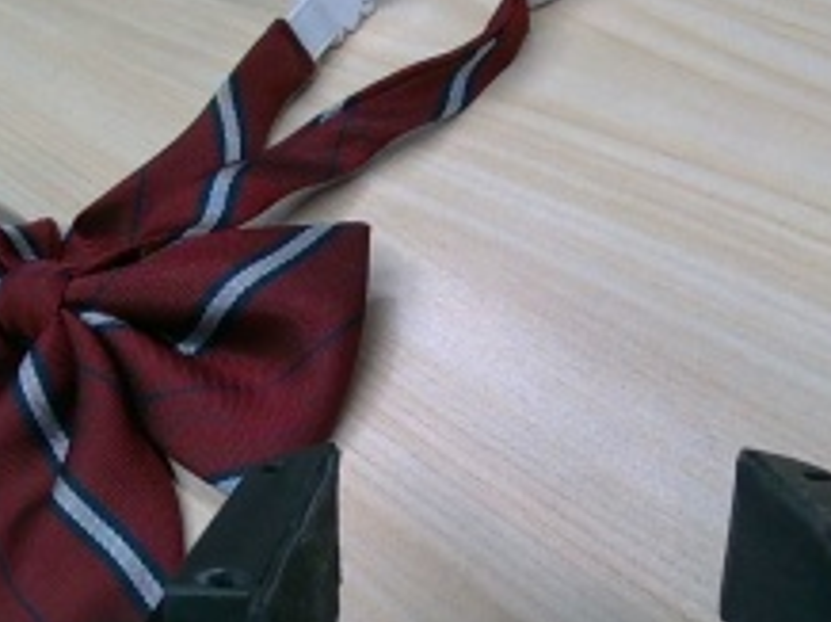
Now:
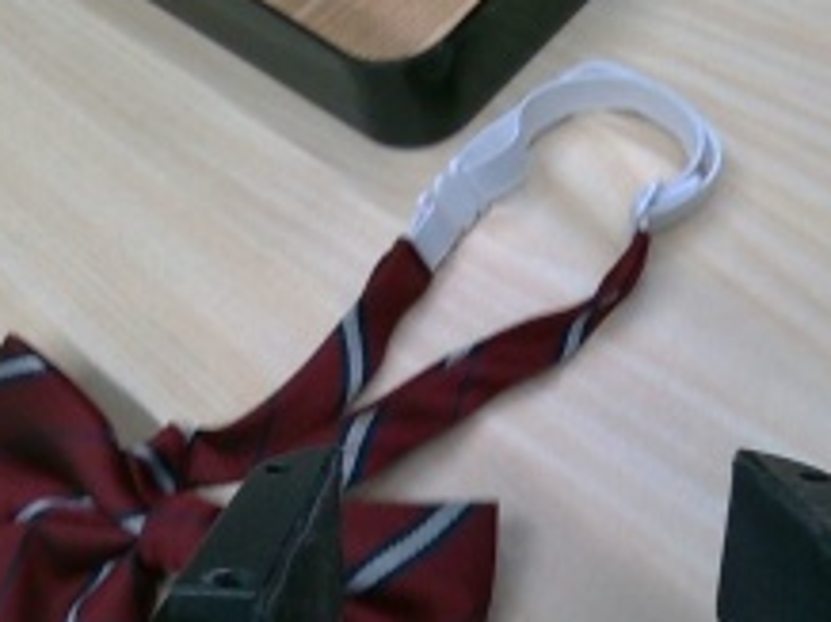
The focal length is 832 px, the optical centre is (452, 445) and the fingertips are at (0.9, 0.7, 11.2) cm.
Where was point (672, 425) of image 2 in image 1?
[561, 162]
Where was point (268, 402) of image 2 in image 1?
[137, 175]
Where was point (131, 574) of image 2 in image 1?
out of view
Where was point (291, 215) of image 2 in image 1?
[181, 45]
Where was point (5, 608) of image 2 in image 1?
out of view
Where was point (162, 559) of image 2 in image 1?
[17, 319]
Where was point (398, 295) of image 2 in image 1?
[276, 77]
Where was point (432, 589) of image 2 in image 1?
[297, 302]
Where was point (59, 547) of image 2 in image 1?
out of view
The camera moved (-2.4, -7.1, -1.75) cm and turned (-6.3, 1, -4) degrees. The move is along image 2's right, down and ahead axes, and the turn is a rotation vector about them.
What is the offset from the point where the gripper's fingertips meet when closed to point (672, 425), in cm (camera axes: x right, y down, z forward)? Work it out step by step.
Same point in image 1: (561, 162)
Lens distortion: small
Corrected for the turn = (561, 162) rotated by (6.3, -1, 4) degrees = (574, 65)
Disparity in y = 65 - 425 = -360 px
Pixels from centre = 65 - 445 = -380 px
Depth = (focal length × move down - pixels from centre × move ahead) / disparity = (832 × (-7.1) - (-380) × (-1.75)) / (-360) = (-5907.2 - 665) / (-360) = -6572.2 / (-360) = 18.3 cm
Right of the camera = (x - centre x) × depth / focal length = (672 - 452) × 18.3 / 832 = 4.8 cm
Down from the camera = (y - centre y) × depth / focal length = (425 - 445) × 18.3 / 832 = -0.4 cm
From the fingertips = (right, down, depth) - fingertips = (4.8, -0.4, 18.3) - (0.9, 0.7, 11.2) = (3.9, -1.1, 7.1) cm
Between the fingers? no
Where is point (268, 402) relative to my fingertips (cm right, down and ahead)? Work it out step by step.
Same point in image 1: (137, 175)
Lens distortion: small
Corrected for the turn = (137, 175) rotated by (6.3, -1, 4) degrees = (130, 44)
Disparity in y = 44 - 402 = -358 px
Pixels from centre = 44 - 445 = -401 px
Depth = (focal length × move down - pixels from centre × move ahead) / disparity = (832 × (-7.1) - (-401) × (-1.75)) / (-358) = (-5907.2 - 701.75) / (-358) = -6608.95 / (-358) = 18.5 cm
Right of the camera = (x - centre x) × depth / focal length = (268 - 452) × 18.5 / 832 = -4.1 cm
Down from the camera = (y - centre y) × depth / focal length = (402 - 445) × 18.5 / 832 = -1.0 cm
From the fingertips = (right, down, depth) - fingertips = (-4.1, -1.0, 18.5) - (0.9, 0.7, 11.2) = (-5.0, -1.7, 7.3) cm
Between the fingers? no
